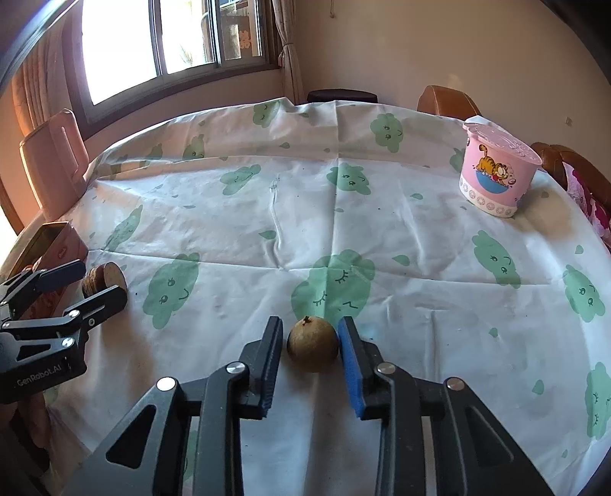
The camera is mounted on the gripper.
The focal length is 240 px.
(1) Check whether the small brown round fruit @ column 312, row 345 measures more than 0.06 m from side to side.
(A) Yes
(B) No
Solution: (B)
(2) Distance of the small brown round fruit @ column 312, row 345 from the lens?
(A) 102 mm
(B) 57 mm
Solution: (A)
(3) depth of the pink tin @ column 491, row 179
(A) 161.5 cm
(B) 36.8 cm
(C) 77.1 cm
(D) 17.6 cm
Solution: (D)
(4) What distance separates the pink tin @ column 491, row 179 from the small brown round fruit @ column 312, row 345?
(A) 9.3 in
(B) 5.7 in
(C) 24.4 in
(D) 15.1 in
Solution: (A)
